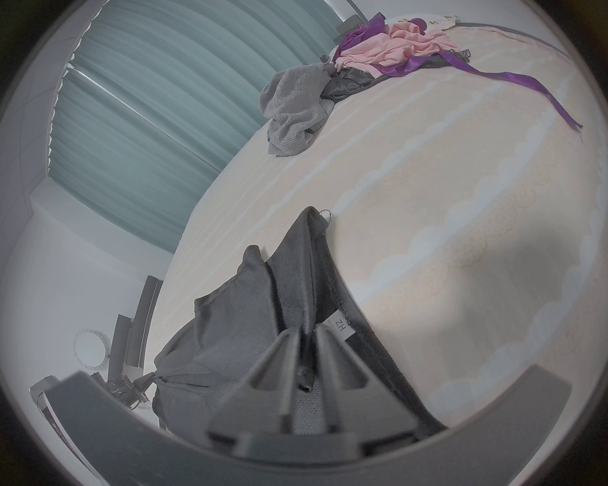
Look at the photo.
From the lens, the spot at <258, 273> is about 15.6 centimeters away.
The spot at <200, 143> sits 123.5 centimeters from the camera.
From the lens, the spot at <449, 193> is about 8.4 centimeters away.
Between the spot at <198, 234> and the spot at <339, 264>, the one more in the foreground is the spot at <339, 264>.
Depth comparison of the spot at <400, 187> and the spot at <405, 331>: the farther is the spot at <400, 187>.
